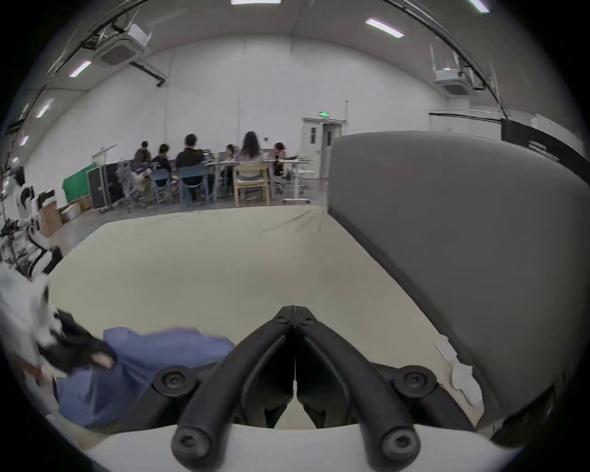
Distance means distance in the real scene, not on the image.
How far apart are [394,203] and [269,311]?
546 millimetres

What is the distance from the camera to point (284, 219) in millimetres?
1049

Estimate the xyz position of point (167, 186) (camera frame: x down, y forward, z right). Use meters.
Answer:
(-0.980, 2.750, -2.495)

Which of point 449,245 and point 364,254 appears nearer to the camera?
point 449,245

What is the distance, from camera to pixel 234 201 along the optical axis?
128.80 inches

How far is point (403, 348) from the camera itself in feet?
1.05

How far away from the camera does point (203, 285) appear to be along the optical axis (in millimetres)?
514

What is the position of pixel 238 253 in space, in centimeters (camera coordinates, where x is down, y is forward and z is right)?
(7.1, 70.0, -23.2)

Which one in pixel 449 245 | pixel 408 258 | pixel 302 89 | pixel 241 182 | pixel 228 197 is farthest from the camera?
pixel 302 89

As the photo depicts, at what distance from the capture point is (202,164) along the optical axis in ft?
7.72

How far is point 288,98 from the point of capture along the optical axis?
14.792 feet

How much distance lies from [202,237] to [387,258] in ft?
2.83

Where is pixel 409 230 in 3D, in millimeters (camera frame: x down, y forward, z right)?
(-18, 495, 377)

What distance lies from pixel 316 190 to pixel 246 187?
209.2 centimetres

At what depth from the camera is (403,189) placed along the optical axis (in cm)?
50.2

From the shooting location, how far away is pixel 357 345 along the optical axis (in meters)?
0.35

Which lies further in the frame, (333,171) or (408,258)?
(333,171)

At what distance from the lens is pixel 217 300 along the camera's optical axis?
46.5 centimetres

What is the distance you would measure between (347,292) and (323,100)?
6.39m

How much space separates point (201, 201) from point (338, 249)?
339.9 centimetres

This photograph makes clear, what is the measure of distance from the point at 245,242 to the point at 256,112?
553.2 cm

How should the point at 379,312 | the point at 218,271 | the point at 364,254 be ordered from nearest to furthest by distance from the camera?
the point at 379,312, the point at 218,271, the point at 364,254

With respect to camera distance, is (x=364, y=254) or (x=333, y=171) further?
(x=333, y=171)
